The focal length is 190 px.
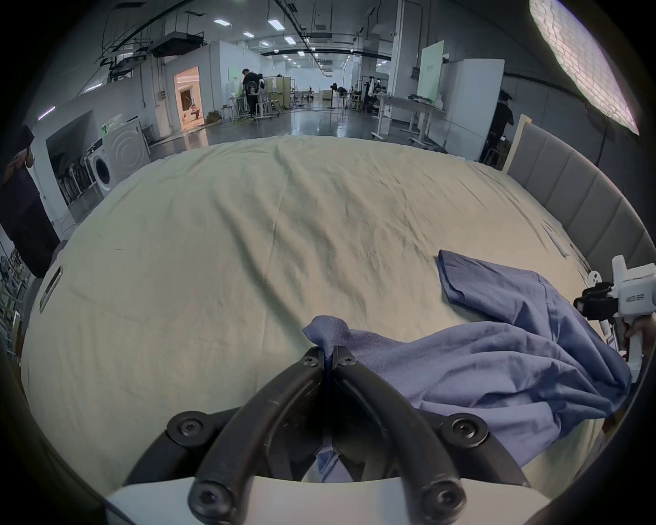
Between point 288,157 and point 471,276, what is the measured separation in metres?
0.489

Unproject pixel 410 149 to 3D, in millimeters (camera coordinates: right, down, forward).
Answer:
(318, -439, 625)

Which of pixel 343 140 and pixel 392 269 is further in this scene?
pixel 343 140

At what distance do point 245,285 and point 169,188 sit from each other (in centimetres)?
41.5

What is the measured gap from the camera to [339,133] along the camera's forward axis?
2.809 metres

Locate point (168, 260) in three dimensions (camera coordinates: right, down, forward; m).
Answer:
(-0.224, -0.003, 0.213)

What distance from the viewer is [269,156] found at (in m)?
0.470

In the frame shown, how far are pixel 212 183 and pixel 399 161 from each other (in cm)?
50.1

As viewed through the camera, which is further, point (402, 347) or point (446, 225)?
point (446, 225)

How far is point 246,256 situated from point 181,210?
216mm

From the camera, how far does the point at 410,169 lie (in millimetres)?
460

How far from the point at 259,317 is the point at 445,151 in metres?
3.711

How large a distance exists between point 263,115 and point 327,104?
2419 mm

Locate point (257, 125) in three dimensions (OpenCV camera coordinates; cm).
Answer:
(-153.8, -301.7, 338.4)

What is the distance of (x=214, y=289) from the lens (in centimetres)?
19.1

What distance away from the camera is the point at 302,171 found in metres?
0.393

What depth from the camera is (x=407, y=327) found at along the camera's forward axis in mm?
175

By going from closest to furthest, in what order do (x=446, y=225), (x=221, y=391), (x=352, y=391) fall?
(x=352, y=391)
(x=221, y=391)
(x=446, y=225)

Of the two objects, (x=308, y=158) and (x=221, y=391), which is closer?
(x=221, y=391)

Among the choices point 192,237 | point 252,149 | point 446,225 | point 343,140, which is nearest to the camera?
point 192,237

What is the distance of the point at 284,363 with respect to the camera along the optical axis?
149 millimetres

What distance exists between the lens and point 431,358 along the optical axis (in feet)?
0.468

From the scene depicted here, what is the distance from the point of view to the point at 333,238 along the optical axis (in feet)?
0.826
